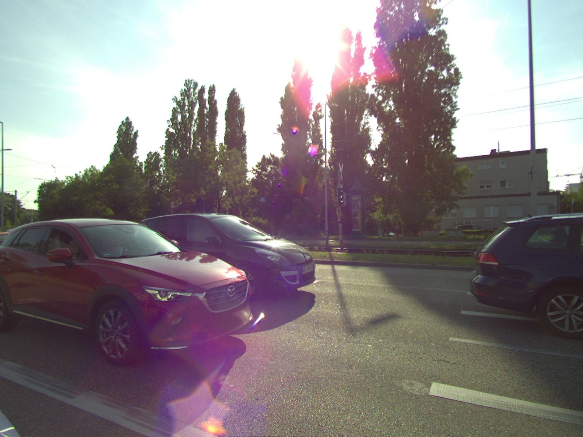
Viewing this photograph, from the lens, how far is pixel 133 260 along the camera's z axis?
550cm

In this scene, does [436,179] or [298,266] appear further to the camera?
[436,179]

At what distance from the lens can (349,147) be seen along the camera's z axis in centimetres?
4007

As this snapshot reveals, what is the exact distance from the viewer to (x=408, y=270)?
9.96 meters

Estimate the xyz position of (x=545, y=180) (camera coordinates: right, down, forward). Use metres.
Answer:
(36.00, -5.22, 54.46)

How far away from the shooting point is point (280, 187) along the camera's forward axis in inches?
2434

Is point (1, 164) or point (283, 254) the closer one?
point (283, 254)

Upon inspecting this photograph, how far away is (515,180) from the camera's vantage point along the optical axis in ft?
185

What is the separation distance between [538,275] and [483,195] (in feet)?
194

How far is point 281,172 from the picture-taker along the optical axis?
51.7 metres

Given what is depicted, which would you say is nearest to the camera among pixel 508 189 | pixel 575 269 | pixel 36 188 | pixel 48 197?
pixel 575 269

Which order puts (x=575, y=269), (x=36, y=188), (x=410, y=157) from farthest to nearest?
(x=36, y=188)
(x=410, y=157)
(x=575, y=269)

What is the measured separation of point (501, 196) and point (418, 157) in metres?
26.3

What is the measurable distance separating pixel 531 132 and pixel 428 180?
26823mm

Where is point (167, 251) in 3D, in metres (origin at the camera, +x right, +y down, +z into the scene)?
(-1.51, 0.39, 4.32)

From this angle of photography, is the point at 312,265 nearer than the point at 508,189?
Yes

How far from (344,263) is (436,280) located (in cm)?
349

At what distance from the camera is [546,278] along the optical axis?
15.0ft

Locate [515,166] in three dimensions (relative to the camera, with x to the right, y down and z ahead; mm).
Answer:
(32973, -7429, 56409)

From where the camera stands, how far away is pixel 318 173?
182ft

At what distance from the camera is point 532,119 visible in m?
10.7

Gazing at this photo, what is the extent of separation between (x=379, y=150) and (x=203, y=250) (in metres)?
34.8

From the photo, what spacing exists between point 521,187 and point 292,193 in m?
33.8
